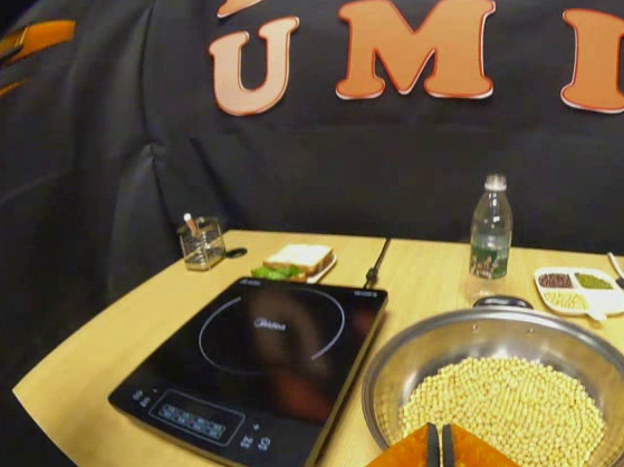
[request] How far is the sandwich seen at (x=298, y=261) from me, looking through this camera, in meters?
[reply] Approximately 0.623 meters
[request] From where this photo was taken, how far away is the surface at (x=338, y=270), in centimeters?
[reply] Approximately 67.0 centimeters
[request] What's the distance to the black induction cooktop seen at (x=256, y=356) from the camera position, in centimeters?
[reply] Approximately 36.0 centimeters
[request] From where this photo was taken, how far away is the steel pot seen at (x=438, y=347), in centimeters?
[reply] Approximately 33.9 centimeters
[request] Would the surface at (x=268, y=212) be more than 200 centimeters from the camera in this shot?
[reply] No
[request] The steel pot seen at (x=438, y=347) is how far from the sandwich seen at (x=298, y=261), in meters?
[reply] Approximately 0.332 meters
